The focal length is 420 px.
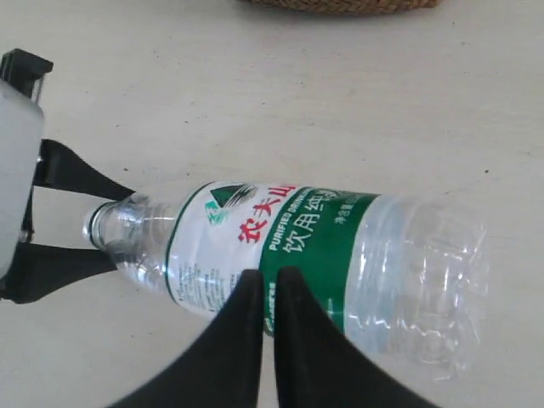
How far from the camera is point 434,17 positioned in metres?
0.269

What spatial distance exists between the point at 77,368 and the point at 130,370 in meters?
0.041

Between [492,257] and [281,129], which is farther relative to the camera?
[281,129]

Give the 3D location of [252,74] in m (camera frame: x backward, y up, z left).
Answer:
(-0.310, 0.082, 0.014)

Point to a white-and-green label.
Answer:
(280,234)

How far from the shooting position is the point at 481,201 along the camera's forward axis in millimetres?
219

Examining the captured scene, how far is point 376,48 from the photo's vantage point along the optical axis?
0.910 ft

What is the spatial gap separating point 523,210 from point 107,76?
33.0 cm

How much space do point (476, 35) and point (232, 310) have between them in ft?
0.791

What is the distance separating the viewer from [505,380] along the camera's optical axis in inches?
7.38

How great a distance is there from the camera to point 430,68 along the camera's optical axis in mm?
257

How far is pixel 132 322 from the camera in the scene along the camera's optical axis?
27.0 centimetres

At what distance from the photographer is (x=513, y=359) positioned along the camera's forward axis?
18.9 cm

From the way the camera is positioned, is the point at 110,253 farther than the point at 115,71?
No

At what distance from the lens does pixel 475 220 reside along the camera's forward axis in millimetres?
216

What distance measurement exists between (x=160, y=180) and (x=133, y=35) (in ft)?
0.505

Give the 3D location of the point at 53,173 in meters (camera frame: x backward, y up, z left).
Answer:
(-0.216, 0.006, 0.111)

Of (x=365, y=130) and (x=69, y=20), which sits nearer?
(x=365, y=130)
